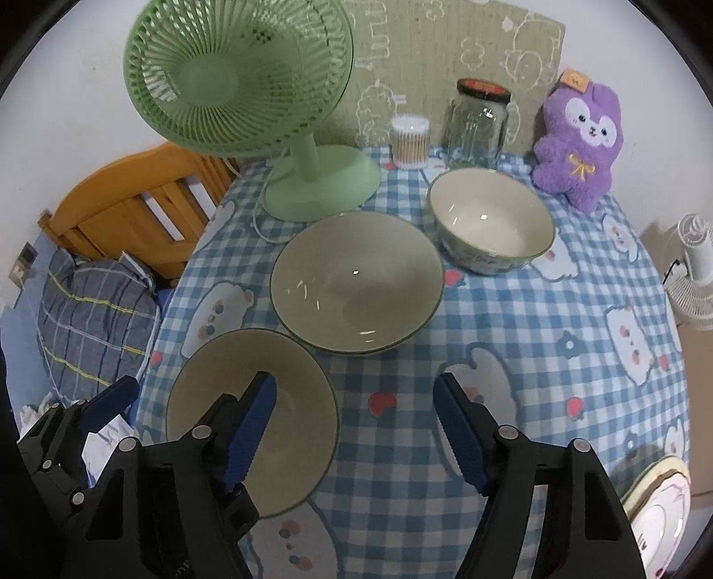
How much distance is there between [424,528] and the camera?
155 mm

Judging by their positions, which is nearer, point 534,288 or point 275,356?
point 275,356

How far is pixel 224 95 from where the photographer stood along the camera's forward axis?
0.476 feet

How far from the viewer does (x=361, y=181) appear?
13.10 inches

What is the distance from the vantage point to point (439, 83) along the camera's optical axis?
28.6 cm

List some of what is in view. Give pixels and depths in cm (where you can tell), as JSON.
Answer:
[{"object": "cotton swab box", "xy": [410, 140], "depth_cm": 31.4}, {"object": "blue checked tablecloth", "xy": [513, 321], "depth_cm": 23.0}, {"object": "glass jar", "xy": [479, 120]}, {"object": "green desk fan", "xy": [250, 89], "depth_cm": 14.7}, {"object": "purple plush toy", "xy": [575, 143]}]

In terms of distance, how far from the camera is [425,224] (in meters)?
0.301

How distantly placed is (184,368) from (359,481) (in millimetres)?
157

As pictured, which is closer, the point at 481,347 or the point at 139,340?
the point at 481,347

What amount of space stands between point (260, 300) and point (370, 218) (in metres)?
0.141

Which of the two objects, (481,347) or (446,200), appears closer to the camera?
(481,347)

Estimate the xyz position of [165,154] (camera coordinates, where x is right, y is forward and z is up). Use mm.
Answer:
(-353, 365, 284)

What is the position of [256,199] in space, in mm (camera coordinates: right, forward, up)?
(-142, 362, 155)

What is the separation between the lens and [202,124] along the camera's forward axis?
17.1 centimetres

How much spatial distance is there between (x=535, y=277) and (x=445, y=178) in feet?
0.468

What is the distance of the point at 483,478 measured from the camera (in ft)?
0.197

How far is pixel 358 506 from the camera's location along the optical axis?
172 millimetres

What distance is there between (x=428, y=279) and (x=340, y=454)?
0.497 feet
